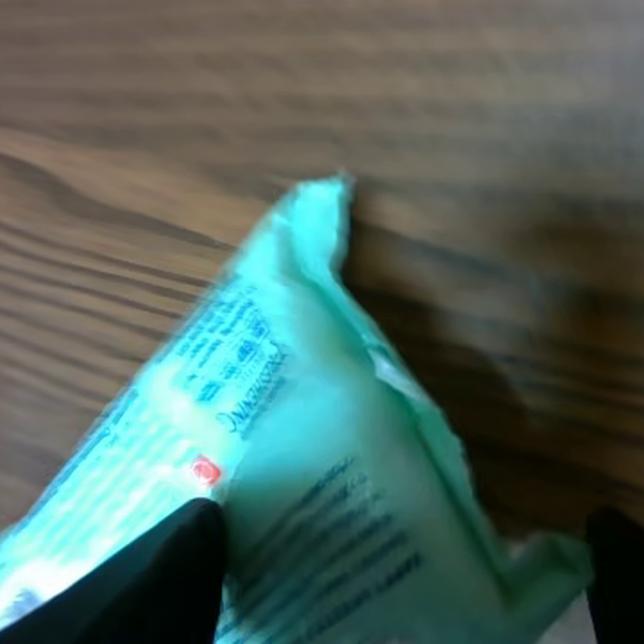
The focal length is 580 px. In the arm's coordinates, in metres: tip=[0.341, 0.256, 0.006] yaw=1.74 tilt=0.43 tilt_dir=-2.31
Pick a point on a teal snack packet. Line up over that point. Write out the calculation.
Teal snack packet: at (333, 421)
Spot straight below the gripper: (430, 499)
Offset right in the picture ~ -0.009 m
Offset up in the picture ~ 0.021 m
Picture right, in the arm's axes = (cos(yaw), sin(yaw)) = (cos(1.74), sin(1.74)) = (-0.168, 0.986)
Picture up, in the arm's axes = (-sin(yaw), cos(yaw)) = (-0.986, -0.168)
Move = offset right * picture right + offset up * picture up = -0.009 * (-0.168, 0.986) + 0.021 * (-0.986, -0.168) = (-0.019, -0.012) m
Target = tip + move = (0.341, 0.256) + (-0.019, -0.012) = (0.322, 0.244) m
Distance to move = sqrt((-0.019)**2 + (-0.012)**2) = 0.022 m
Lined up already (within 0.02 m)? 0.022 >= 0.02, so no
